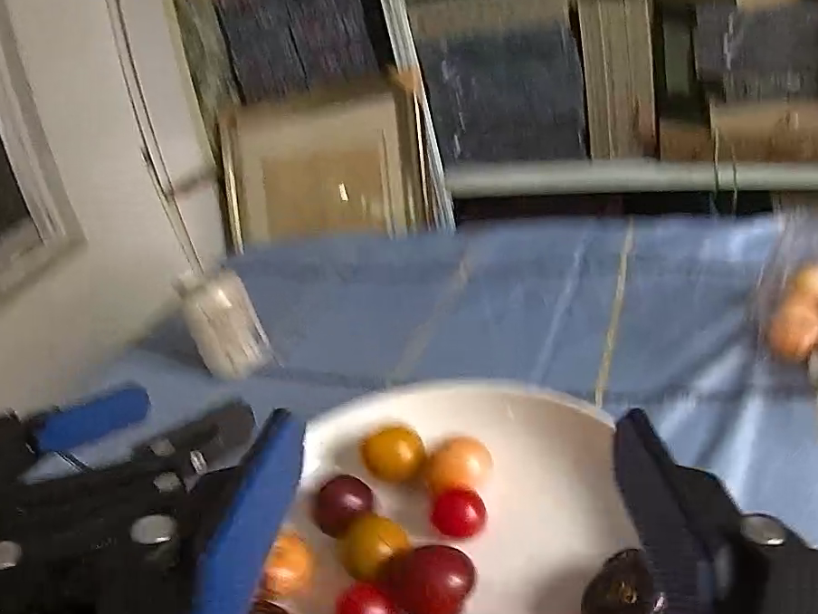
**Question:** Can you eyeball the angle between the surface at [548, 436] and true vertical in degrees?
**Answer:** 51

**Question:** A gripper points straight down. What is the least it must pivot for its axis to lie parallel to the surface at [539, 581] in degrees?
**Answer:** 90

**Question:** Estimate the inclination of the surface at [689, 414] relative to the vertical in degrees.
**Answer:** 90

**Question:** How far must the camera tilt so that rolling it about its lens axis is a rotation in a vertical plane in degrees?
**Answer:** 31

